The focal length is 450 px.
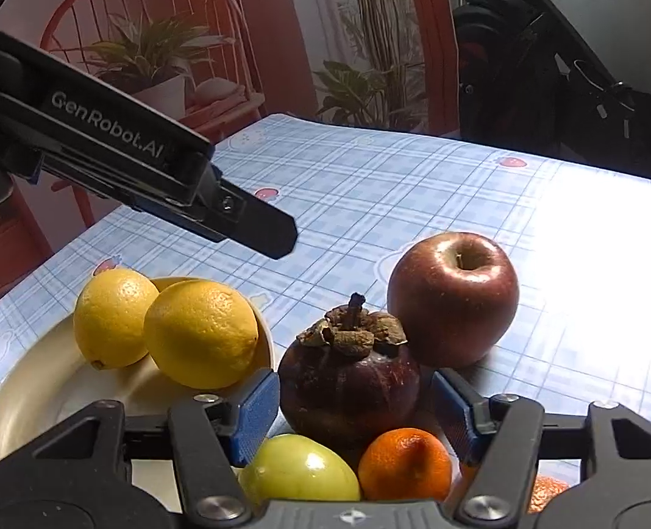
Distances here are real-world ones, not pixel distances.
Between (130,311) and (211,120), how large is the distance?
2.360 feet

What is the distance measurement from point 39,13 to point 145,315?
0.731 meters

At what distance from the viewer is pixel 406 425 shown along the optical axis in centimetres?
18.4

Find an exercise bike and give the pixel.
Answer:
[600,64]

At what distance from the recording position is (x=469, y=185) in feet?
1.170

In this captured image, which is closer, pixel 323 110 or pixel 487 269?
pixel 487 269

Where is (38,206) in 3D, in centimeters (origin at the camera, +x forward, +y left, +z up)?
(77.9, 56.3, 11.2)

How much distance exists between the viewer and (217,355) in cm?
21.1

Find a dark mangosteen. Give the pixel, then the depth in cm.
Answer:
[349, 381], 17.2 cm

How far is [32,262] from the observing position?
810mm

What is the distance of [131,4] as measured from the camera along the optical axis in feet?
2.274

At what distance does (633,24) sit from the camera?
88.2 cm

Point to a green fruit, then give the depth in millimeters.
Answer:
[298,469], 144 millimeters

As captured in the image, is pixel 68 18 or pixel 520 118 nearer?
pixel 68 18

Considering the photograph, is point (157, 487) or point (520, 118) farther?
point (520, 118)

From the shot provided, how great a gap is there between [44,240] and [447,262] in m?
0.871

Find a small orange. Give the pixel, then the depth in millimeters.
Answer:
(405, 462), 148 millimeters

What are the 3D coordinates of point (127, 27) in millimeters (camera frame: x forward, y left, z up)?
(711, 367, 430)

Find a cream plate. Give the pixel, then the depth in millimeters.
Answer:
[32,411], 233 millimeters

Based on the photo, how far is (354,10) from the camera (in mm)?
887

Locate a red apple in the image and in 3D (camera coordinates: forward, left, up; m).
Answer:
(453, 299), at (0.190, -0.053, -0.015)

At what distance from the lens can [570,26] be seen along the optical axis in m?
0.822

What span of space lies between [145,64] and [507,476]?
887 mm
